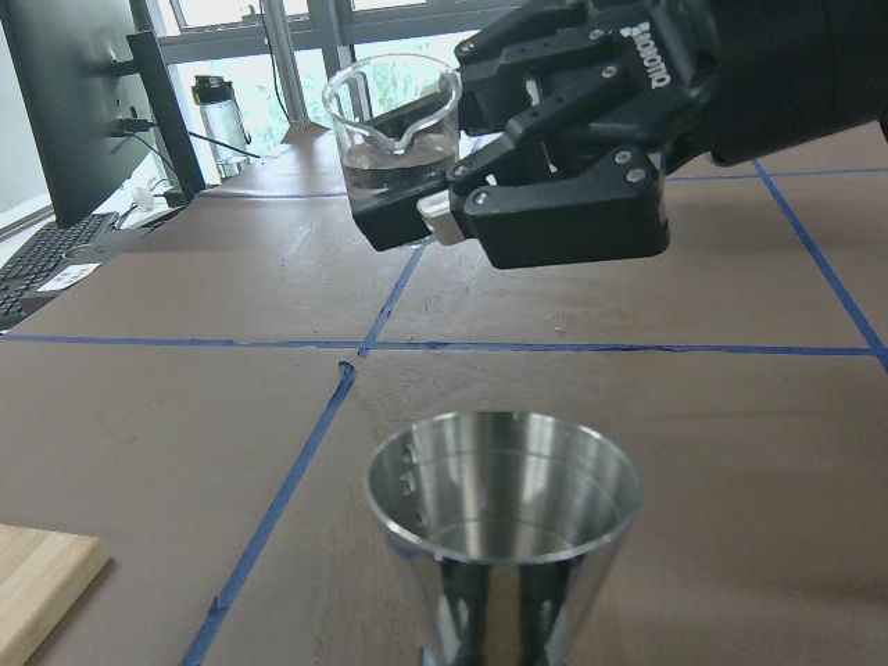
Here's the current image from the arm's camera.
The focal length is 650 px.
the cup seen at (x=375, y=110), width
45 mm
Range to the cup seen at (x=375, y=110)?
225 mm
